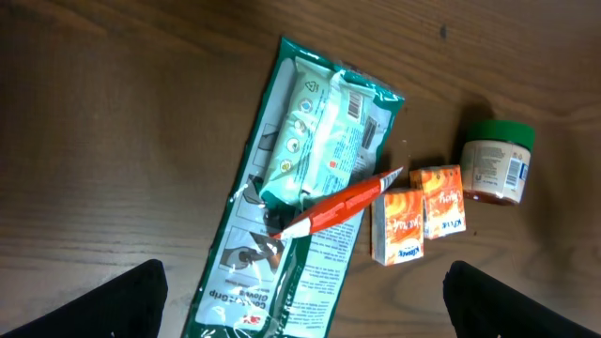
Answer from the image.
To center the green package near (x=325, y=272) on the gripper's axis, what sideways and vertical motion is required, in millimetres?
The sideways and vertical offset from the gripper's axis to the green package near (x=325, y=272) is 22 millimetres right and 147 millimetres down.

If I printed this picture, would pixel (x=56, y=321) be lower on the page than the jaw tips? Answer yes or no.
Yes.

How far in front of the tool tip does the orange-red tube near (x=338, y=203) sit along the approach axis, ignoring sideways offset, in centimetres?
About 15.6 centimetres along the axis.

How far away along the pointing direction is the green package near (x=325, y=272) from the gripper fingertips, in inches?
5.9 inches or so.

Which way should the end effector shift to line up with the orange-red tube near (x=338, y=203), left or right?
I'm going with right.

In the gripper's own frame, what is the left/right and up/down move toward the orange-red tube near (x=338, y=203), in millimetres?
It's 32 millimetres right and 71 millimetres down in the gripper's frame.

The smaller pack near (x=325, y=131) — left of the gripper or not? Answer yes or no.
no

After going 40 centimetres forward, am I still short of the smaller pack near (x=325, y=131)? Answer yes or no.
no

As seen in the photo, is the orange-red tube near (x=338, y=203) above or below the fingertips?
In the photo, the orange-red tube near (x=338, y=203) is above the fingertips.

